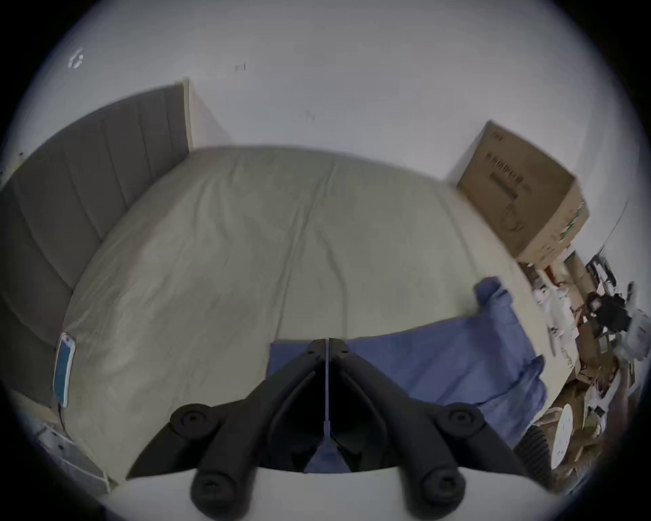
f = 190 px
Question: How do pixel (x=217, y=367) and pixel (x=420, y=180) compare, which is closer to the camera?
Answer: pixel (x=217, y=367)

Question: What distance separates pixel (x=170, y=221) from the camera (centimeters)?
Answer: 37.5 centimeters

Question: How far does the camera sit from pixel (x=305, y=381) (centimeters)?
Answer: 7.3 centimeters

Question: what is the distance from camera to pixel (x=274, y=104) minus the distance to pixel (x=451, y=281)
Give it in centimeters.
Answer: 23.3 centimeters

Question: Estimate, in the real 3D scene, the distance from pixel (x=305, y=381) to pixel (x=274, y=104). Give it in centimeters.
Answer: 95.8 centimeters

Question: At what distance from the camera does pixel (x=456, y=363) appear (centimeters)?
Answer: 27.3 centimeters

Question: What's the 3D distance pixel (x=456, y=363) to pixel (x=170, y=221) (centimeters)?
Answer: 70.5 centimeters

